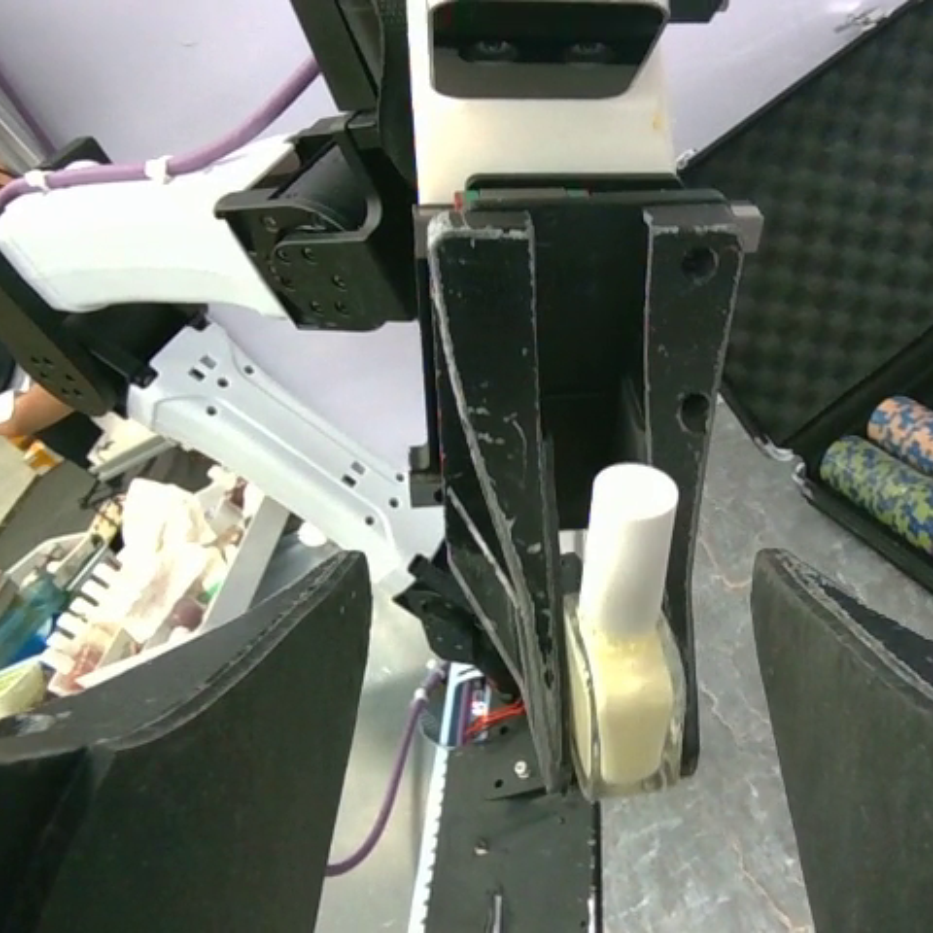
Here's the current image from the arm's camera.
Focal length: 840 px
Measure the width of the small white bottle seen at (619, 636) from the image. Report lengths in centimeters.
Close to 2.1 centimeters.
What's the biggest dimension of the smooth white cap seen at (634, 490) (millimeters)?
I'd say 34 millimeters.
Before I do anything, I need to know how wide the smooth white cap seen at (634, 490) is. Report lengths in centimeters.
Probably around 1.6 centimeters.
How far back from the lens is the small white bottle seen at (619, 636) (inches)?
It's 6.4 inches away.
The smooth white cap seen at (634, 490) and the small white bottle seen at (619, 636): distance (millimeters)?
roughly 31 millimeters
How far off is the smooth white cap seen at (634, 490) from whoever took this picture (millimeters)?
152 millimeters, roughly.
